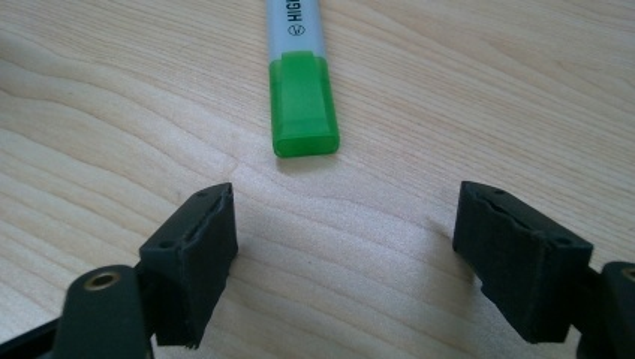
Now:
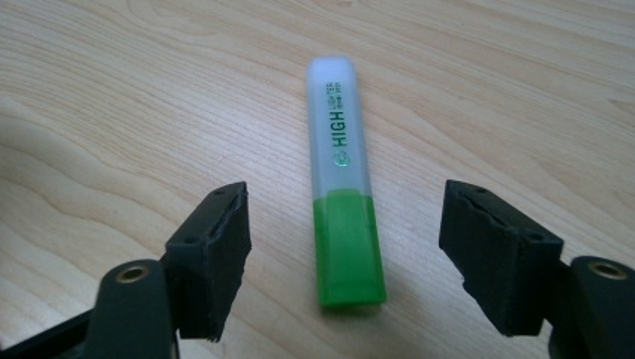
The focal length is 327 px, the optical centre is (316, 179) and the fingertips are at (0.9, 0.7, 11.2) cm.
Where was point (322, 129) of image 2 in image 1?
[278, 8]
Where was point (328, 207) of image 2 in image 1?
[282, 67]
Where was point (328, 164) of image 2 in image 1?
[283, 34]
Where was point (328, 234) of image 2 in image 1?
[282, 86]
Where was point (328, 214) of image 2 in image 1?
[282, 73]
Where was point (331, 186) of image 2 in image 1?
[285, 49]
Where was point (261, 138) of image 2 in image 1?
[220, 31]
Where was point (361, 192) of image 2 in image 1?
[315, 54]
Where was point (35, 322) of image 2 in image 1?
out of view
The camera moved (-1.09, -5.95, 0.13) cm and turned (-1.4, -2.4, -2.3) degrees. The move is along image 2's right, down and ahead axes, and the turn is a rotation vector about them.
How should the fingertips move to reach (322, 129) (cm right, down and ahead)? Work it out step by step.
In image 1: (278, 8)
Lens distortion: small
With the camera's turn undone = (278, 8) rotated by (1.4, 2.4, 2.3) degrees = (299, -3)
Disparity in y = -3 - 129 = -132 px
Pixels from centre = -3 - 179 = -182 px
Depth = (focal length * move down - pixels from centre * move ahead) / disparity = (327 * (-5.95) - (-182) * 0.13) / (-132) = (-1945.65 - (-23.66)) / (-132) = -1921.99 / (-132) = 14.6 cm
Right of the camera = (x - centre x) * depth / focal length = (322 - 316) * 14.6 / 327 = 0.3 cm
Down from the camera = (y - centre y) * depth / focal length = (129 - 179) * 14.6 / 327 = -2.2 cm
From the fingertips = (right, down, depth) - fingertips = (0.3, -2.2, 14.6) - (0.9, 0.7, 11.2) = (-0.6, -2.9, 3.4) cm
Would the fingertips close on that exact spot? no
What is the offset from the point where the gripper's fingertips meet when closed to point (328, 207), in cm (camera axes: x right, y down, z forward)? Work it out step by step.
In image 1: (282, 67)
Lens distortion: small
With the camera's turn undone = (282, 67) rotated by (1.4, 2.4, 2.3) degrees = (300, 57)
Disparity in y = 57 - 207 = -150 px
Pixels from centre = 57 - 179 = -122 px
Depth = (focal length * move down - pixels from centre * move ahead) / disparity = (327 * (-5.95) - (-122) * 0.13) / (-150) = (-1945.65 - (-15.86)) / (-150) = -1929.79 / (-150) = 12.9 cm
Right of the camera = (x - centre x) * depth / focal length = (328 - 316) * 12.9 / 327 = 0.5 cm
Down from the camera = (y - centre y) * depth / focal length = (207 - 179) * 12.9 / 327 = 1.1 cm
From the fingertips = (right, down, depth) - fingertips = (0.5, 1.1, 12.9) - (0.9, 0.7, 11.2) = (-0.4, 0.4, 1.7) cm
Would the fingertips close on that exact spot? maybe
